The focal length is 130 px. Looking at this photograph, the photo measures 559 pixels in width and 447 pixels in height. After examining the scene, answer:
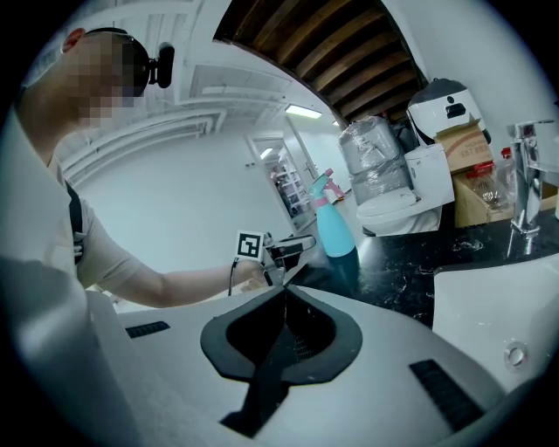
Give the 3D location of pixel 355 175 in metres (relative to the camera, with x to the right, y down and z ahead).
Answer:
(0.656, -0.429, 1.110)

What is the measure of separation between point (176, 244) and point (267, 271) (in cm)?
167.2

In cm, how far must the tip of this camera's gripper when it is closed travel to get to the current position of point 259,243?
18.9

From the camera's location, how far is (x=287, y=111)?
208.2 centimetres

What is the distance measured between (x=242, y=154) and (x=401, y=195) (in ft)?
7.208

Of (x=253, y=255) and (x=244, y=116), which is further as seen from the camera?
(x=244, y=116)

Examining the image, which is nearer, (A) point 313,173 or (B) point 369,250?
(B) point 369,250

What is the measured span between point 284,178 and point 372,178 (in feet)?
12.984

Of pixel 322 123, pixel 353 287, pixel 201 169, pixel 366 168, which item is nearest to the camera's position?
pixel 353 287

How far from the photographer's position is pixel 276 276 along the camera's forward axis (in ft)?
1.012

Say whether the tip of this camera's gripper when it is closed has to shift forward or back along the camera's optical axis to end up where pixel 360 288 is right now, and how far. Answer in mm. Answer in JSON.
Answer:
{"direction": "forward", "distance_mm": 83}

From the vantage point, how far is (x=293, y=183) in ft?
16.033

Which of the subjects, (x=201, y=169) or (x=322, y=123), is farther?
(x=322, y=123)

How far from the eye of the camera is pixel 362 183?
3.578 ft

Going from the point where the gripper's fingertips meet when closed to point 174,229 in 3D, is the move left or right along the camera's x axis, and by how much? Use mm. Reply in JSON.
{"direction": "left", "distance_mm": 1366}

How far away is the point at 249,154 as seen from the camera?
2.092m

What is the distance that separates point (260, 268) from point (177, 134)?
7.184 ft

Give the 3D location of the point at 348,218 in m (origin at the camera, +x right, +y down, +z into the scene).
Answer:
(1.094, -0.054, 2.181)

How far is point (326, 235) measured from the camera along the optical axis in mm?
304

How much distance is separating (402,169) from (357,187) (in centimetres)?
42.6

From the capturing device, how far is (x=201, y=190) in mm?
1582

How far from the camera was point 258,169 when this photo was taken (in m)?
2.160

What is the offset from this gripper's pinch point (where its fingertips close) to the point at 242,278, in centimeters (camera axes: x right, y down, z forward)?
(-10.0, 8.9, 19.8)

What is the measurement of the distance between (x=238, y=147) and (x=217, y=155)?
41.8cm

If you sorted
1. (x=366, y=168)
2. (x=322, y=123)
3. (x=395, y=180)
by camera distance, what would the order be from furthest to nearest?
(x=322, y=123), (x=366, y=168), (x=395, y=180)

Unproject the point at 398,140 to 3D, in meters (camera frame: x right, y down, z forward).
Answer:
(1.018, -0.729, 0.855)

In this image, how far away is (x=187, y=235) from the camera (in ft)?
4.690
